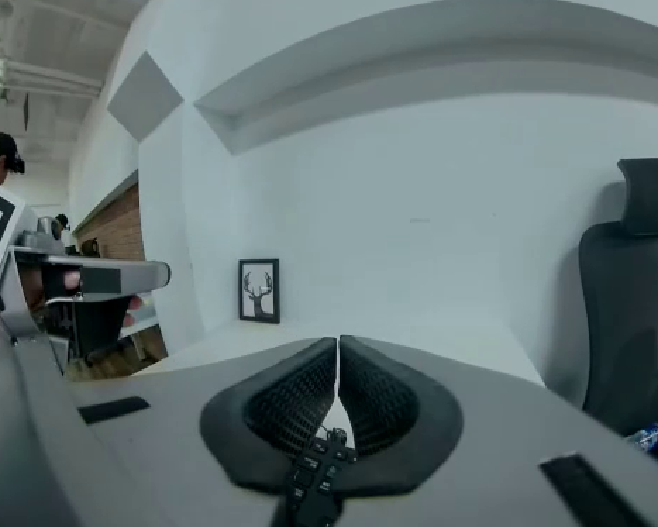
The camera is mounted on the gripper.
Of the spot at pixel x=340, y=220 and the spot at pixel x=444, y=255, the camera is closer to the spot at pixel x=444, y=255.
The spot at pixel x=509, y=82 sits 11 inches from the camera.
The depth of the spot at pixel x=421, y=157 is 17 inches.
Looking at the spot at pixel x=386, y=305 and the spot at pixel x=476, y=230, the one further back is the spot at pixel x=386, y=305.
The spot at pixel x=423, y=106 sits 16 inches from the camera.
